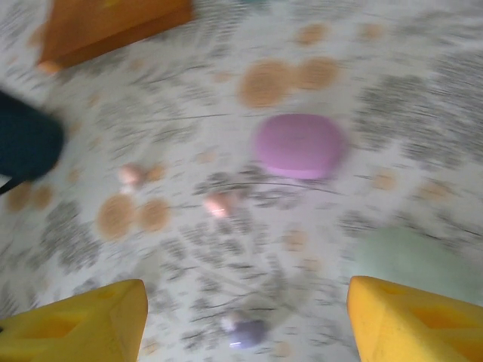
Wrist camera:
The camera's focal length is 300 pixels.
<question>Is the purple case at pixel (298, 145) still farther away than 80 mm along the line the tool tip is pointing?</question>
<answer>yep</answer>
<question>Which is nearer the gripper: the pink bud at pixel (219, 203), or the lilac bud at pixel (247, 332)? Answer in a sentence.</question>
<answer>The answer is the lilac bud.</answer>
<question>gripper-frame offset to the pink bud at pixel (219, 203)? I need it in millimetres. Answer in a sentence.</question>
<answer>The TCP reaches the pink bud at pixel (219, 203) after a tool-frame translation of 18 mm to the left, 34 mm down and 119 mm forward.</answer>
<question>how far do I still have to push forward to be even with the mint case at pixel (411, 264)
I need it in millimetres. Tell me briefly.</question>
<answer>Approximately 45 mm.</answer>
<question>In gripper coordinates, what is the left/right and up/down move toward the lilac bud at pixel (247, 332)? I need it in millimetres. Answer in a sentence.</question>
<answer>The sideways and vertical offset from the gripper's axis to the lilac bud at pixel (247, 332) is 2 mm to the right and 87 mm down.</answer>
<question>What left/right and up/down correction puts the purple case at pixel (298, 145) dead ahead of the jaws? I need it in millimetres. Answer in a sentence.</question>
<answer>Slide 35 mm to the right and 12 mm up.</answer>
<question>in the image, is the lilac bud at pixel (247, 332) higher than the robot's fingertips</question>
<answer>Nope.</answer>
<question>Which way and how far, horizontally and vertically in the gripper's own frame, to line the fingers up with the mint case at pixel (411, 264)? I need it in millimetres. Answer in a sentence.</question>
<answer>The in-plane displacement from the gripper axis to the mint case at pixel (411, 264) amounts to 84 mm to the right and 29 mm down.</answer>
